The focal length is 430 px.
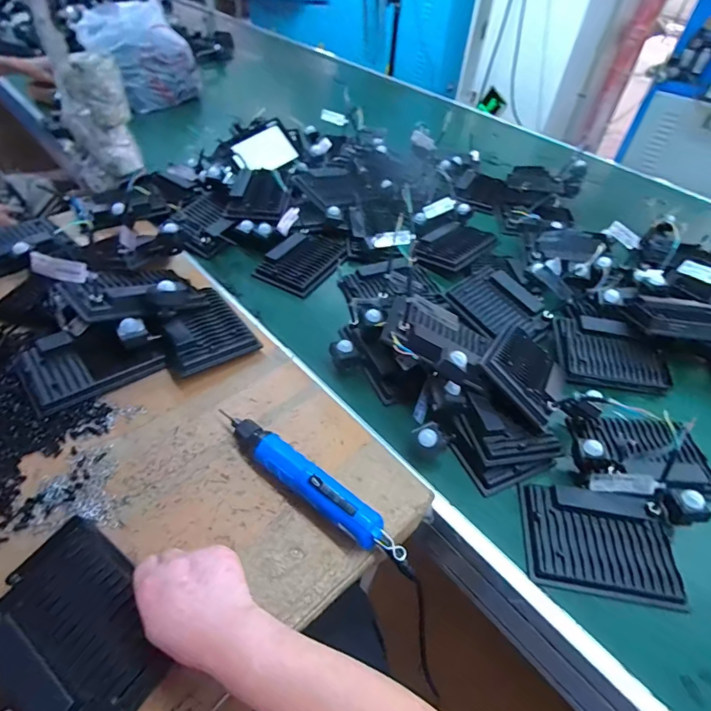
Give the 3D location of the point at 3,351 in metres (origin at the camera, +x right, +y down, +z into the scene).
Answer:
(-0.522, -0.006, 0.641)

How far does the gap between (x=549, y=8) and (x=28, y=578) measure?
9.766 feet

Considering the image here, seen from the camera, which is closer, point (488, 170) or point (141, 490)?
point (141, 490)

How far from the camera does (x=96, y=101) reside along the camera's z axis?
2.906 feet

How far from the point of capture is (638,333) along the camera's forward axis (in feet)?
2.494

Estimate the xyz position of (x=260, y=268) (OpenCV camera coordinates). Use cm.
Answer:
(-19.1, -17.4, 86.9)

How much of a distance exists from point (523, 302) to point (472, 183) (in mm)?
548

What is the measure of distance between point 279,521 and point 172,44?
64.12 inches

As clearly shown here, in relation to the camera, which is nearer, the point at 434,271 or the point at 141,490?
the point at 141,490

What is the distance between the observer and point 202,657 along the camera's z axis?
336 millimetres

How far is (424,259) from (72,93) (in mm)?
784

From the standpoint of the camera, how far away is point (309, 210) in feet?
3.299

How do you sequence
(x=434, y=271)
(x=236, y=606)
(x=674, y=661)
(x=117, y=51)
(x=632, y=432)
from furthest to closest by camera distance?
(x=117, y=51)
(x=434, y=271)
(x=632, y=432)
(x=674, y=661)
(x=236, y=606)

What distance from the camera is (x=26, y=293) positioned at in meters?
0.683

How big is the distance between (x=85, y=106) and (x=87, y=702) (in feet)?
3.304

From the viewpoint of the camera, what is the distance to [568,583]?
1.665 feet

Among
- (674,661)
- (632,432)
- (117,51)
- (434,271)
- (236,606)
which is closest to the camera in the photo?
(236,606)

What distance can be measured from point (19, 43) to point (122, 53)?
0.882 m

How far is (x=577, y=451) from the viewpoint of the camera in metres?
0.607

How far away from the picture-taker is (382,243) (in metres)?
0.879

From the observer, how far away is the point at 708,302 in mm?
805

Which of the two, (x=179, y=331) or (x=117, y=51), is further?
(x=117, y=51)

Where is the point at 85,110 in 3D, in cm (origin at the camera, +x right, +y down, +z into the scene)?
(-55.1, -50.0, 87.9)
